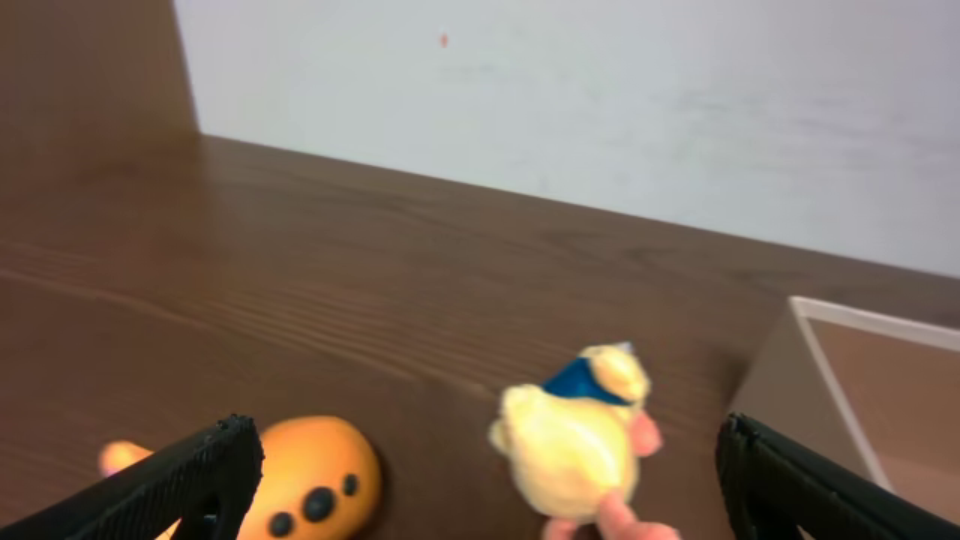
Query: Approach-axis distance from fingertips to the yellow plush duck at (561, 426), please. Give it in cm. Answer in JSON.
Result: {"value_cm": 10.9}
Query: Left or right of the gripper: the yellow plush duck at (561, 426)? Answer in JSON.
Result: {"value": "right"}
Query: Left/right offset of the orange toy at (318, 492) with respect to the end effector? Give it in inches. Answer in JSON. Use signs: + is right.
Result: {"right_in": -2.6}
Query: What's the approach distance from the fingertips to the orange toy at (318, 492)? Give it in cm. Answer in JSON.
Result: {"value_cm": 6.4}
